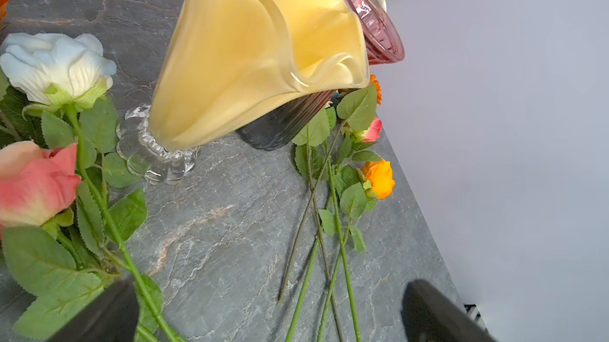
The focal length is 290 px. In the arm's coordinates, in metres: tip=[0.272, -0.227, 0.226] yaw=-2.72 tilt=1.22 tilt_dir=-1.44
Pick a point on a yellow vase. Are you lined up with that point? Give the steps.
Yellow vase: pixel (265, 45)
Going straight down, the gripper lands at: (95, 338)
Gap right in the image ≈ -0.007 m (as if seen from straight overhead; perspective puts the point's pixel right of the landing spot)
Gap up in the image ≈ 0.105 m
Image right, in the arm's axes = (cos(yaw), sin(yaw)) = (cos(-2.72), sin(-2.72)) = (-0.912, -0.409)
Image up, in the arm's axes = (-sin(yaw), cos(yaw)) = (0.409, -0.912)
Move = gap right × image right + gap up × image up = -0.007 × (-0.912, -0.409) + 0.105 × (0.409, -0.912) = (0.049, -0.093) m
New position = tip + move = (0.272, -0.227) + (0.049, -0.093) = (0.321, -0.320) m
Length of the move = √(0.049² + (-0.093)²) = 0.105 m
Lined up (within 0.02 m)? 0.105 ≥ 0.02, so no
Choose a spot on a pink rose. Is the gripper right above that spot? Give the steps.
Pink rose: pixel (24, 188)
Going straight down, the gripper lands at: (95, 338)
Gap right in the image ≈ -0.080 m
Gap up in the image ≈ 0.069 m
Image right, in the arm's axes = (cos(yaw), sin(yaw)) = (cos(-2.72), sin(-2.72)) = (-0.912, -0.409)
Image up, in the arm's axes = (-sin(yaw), cos(yaw)) = (0.409, -0.912)
Move = gap right × image right + gap up × image up = -0.080 × (-0.912, -0.409) + 0.069 × (0.409, -0.912) = (0.101, -0.030) m
New position = tip + move = (0.272, -0.227) + (0.101, -0.030) = (0.373, -0.257) m
Length of the move = √(0.101² + (-0.030)²) = 0.105 m
Lined up (within 0.02 m)? 0.105 ≥ 0.02, so no
